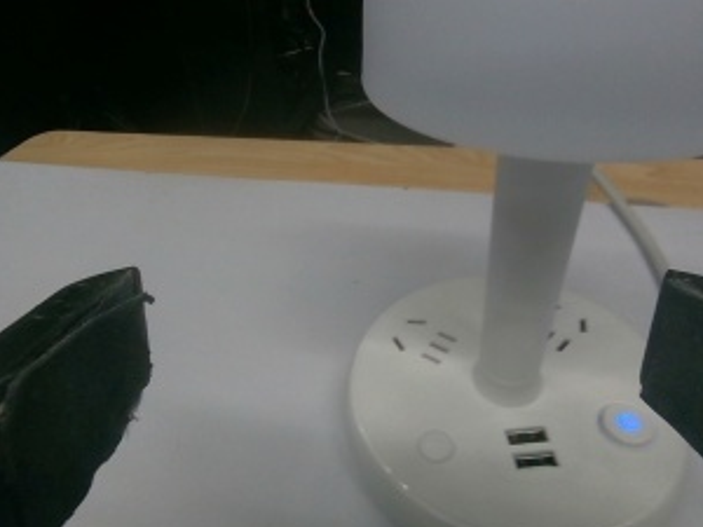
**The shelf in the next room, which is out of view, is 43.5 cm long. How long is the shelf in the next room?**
The shelf in the next room is 43.5 cm long.

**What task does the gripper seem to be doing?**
It seems to be reaching toward a white lamp, perhaps to press a button on its base.

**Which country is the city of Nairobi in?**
Kenya

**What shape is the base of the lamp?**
The base of the lamp is round.

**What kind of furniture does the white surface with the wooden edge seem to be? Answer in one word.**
Table

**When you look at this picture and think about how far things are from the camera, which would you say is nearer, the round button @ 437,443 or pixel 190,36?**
The round button @ 437,443.

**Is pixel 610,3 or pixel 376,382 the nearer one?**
Pixel 610,3.

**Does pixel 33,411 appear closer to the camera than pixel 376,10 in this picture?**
Yes.

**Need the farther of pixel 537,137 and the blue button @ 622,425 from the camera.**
The blue button @ 622,425.

